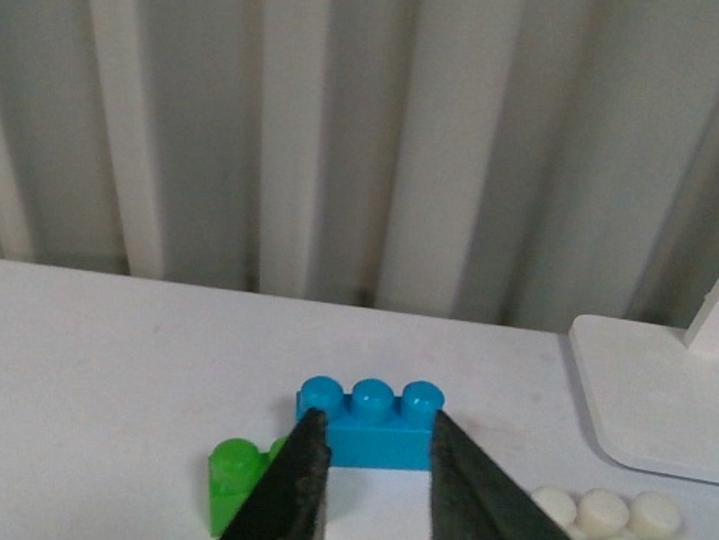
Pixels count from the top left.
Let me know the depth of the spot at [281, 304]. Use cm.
It's about 57.0 centimetres away.
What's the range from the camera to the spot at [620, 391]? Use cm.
It's roughly 48.4 centimetres from the lens.
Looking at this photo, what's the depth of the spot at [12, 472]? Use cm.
Roughly 37.2 centimetres.
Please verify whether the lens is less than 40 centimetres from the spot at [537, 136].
No
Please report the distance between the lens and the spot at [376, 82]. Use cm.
It's roughly 53.7 centimetres from the lens.
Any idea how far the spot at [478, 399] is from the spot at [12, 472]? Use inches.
Approximately 13.5 inches.
